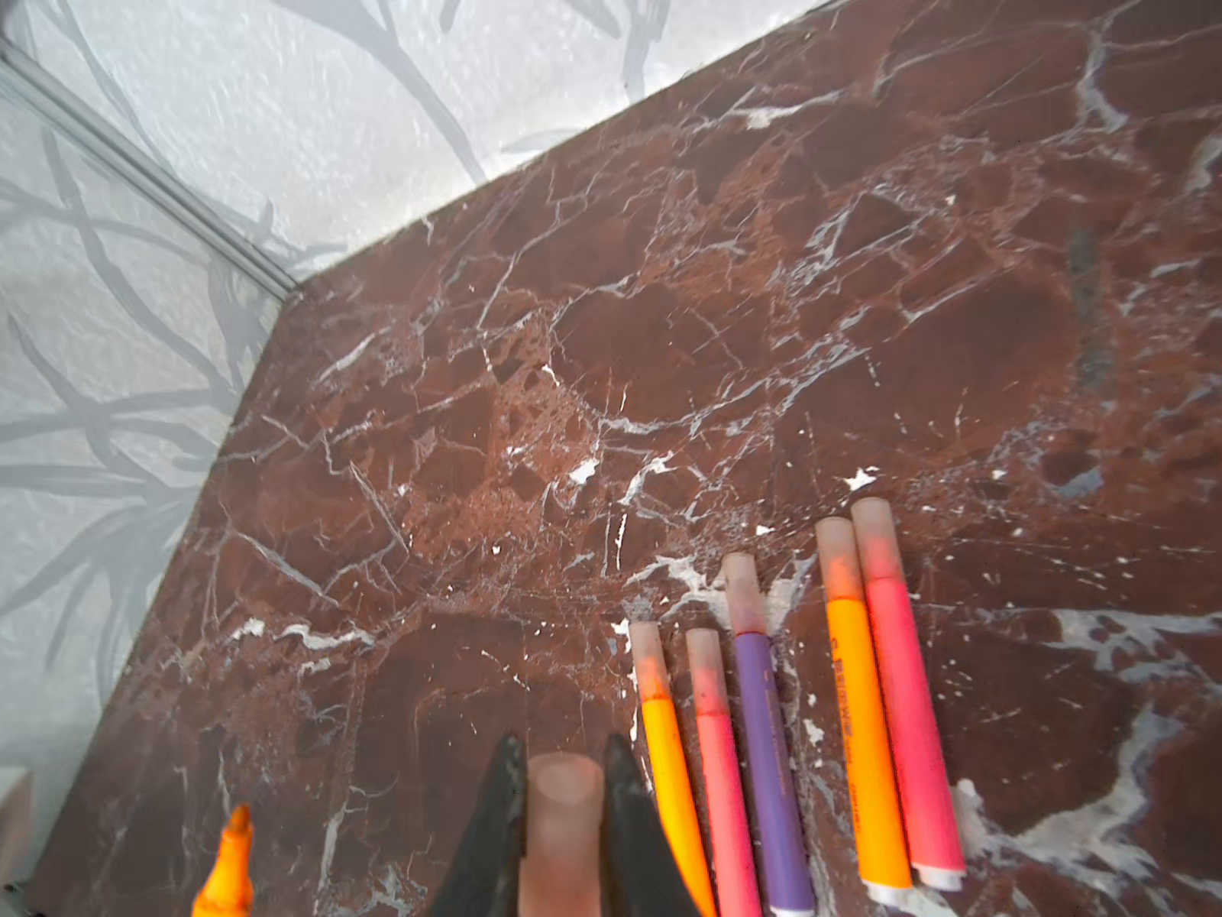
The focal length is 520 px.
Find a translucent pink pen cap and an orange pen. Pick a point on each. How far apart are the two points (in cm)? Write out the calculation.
Translucent pink pen cap: pixel (872, 510), depth ~ 23.0 cm
Orange pen: pixel (658, 714), depth ~ 24.1 cm
Offset across the image ~ 13.0 cm
Depth offset = 24.1 - 23.0 = 1.1 cm
Distance = sqrt(offset across the image**2 + depth offset**2) = sqrt(13.0**2 + 1.1**2) = 13.0 cm
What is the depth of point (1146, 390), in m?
0.209
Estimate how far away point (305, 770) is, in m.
0.355
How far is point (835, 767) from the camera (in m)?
0.209
